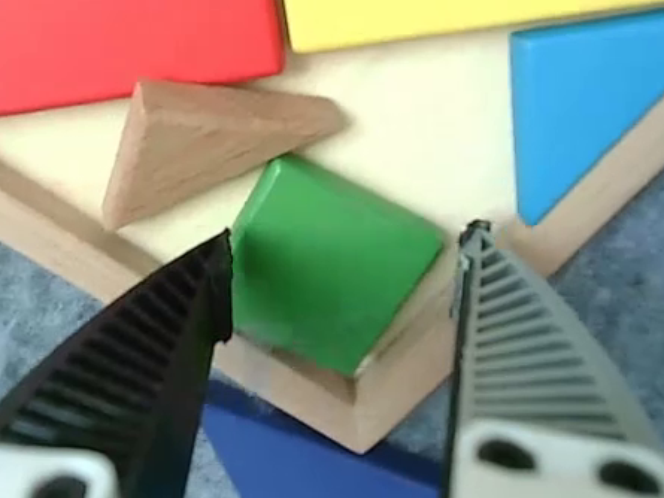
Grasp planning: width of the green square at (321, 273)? 0.036 metres
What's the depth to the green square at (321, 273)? 0.128 metres
